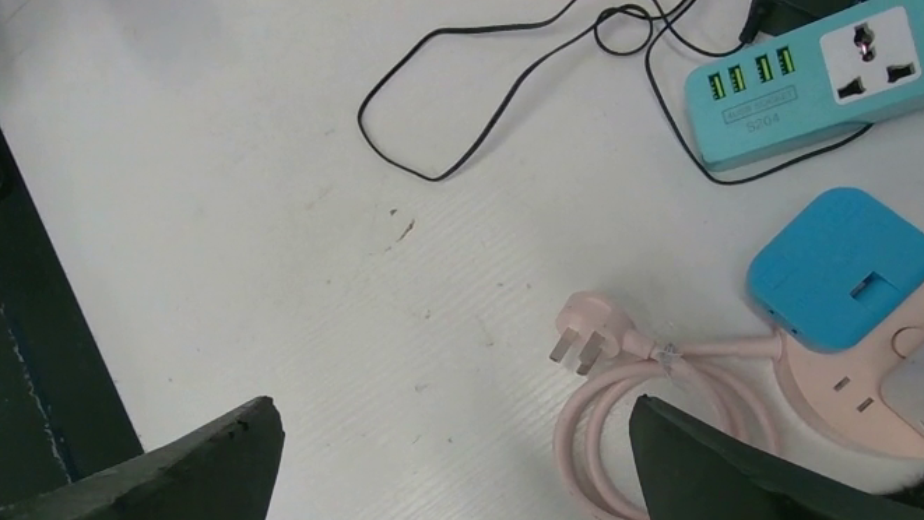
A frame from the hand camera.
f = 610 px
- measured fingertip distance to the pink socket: 21.0 cm
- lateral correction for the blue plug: right
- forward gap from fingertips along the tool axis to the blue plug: 11.0 cm
